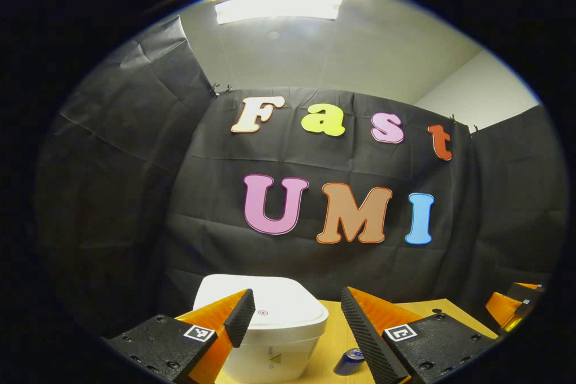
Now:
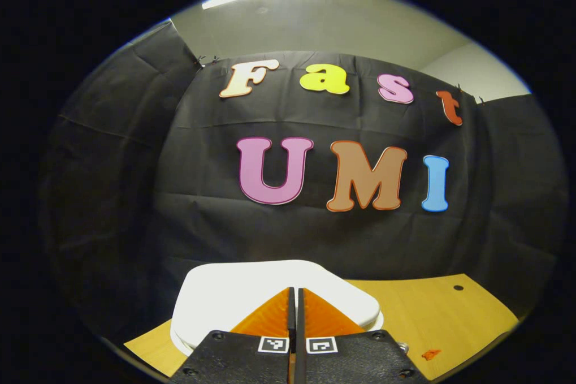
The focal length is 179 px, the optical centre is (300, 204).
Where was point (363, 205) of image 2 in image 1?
[350, 239]
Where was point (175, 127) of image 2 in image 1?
[190, 156]
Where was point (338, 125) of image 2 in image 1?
[331, 167]
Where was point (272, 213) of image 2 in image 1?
[270, 242]
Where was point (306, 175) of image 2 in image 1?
[300, 211]
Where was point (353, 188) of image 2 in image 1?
[341, 224]
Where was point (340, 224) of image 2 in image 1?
[329, 254]
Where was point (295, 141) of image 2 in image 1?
[293, 181]
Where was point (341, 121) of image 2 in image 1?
[335, 163]
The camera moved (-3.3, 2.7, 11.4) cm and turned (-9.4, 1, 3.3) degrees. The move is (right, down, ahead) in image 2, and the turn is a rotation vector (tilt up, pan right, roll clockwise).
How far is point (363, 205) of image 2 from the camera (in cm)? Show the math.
Match in image 1: (350, 239)
Lens distortion: too large to triangulate
Depth: about 65.8 cm
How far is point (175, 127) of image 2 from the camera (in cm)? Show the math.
Match in image 1: (190, 156)
Lens distortion: too large to triangulate
Depth: about 62.7 cm
